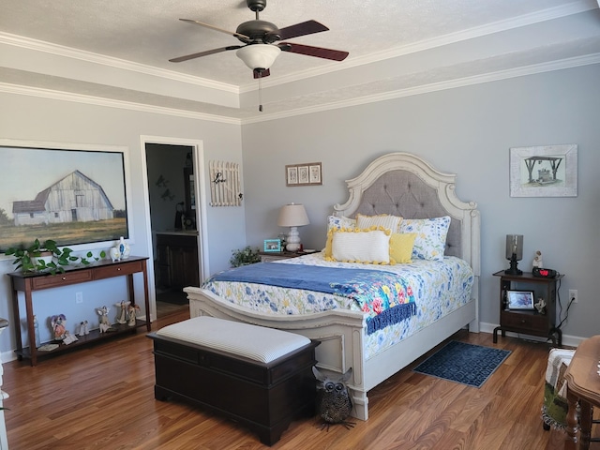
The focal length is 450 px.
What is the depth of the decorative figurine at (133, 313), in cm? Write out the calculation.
Endpoints: (134, 305), (129, 326)
Real span ~ 22.4 cm
Apparent span = sqrt((134 - 129)**2 + (326 - 305)**2) = 22 px
Distance from the camera = focal length * real span / apparent span = 450 * 22.4 / 22 = 458.2 cm
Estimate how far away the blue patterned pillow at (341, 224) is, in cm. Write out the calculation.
Endpoints: (327, 223), (355, 223)
Real span ~ 29.7 cm
Apparent span = 355 - 327 = 28 px
Distance from the camera = focal length * real span / apparent span = 450 * 29.7 / 28 = 477.3 cm
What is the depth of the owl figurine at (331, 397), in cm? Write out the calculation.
Endpoints: (318, 368), (322, 429)
Real span ~ 35.6 cm
Apparent span = sqrt((322 - 318)**2 + (429 - 368)**2) = 61 px
Distance from the camera = focal length * real span / apparent span = 450 * 35.6 / 61 = 262.6 cm
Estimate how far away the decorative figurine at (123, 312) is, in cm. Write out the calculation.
Endpoints: (122, 300), (122, 324)
Real span ~ 24.2 cm
Apparent span = 324 - 300 = 24 px
Distance from the camera = focal length * real span / apparent span = 450 * 24.2 / 24 = 453.8 cm
